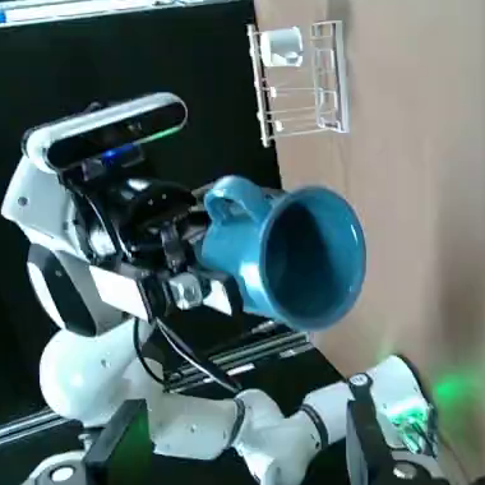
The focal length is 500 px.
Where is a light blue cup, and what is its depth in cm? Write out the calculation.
Position in the image: (292, 246)
Edges: (202, 244), (364, 266)
Size in pixels = sqrt((364 - 202)^2 + (266 - 244)^2) = 163 px
Actual size: about 9.9 cm
Distance = focal length * actual size / size in pixels = 500 * 9.9 / 163 = 30.4 cm
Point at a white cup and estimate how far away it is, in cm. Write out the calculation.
Position in the image: (281, 45)
Edges: (260, 48), (301, 46)
Size in pixels = sqrt((301 - 260)^2 + (48 - 46)^2) = 41 px
Actual size: about 9.1 cm
Distance = focal length * actual size / size in pixels = 500 * 9.1 / 41 = 111.0 cm
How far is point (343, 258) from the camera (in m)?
0.291
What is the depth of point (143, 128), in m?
0.382
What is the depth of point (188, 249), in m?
0.328
